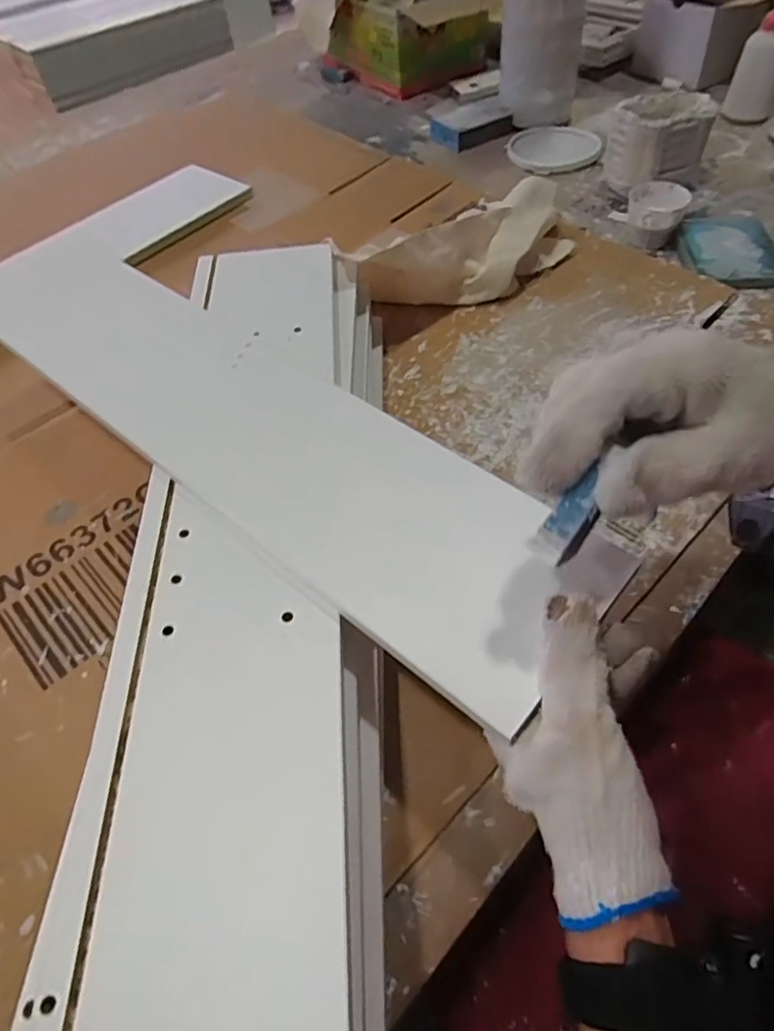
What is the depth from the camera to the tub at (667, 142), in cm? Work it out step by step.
Opposite edges: (606, 142), (707, 142)
Actual size parallel to the image plane ≈ 12.4 cm
Size in pixels = 707 − 606 = 101 px
Focal length ≈ 580 px
Depth = focal length × actual size / size in pixels = 580 × 12.4 / 101 = 71.2 cm
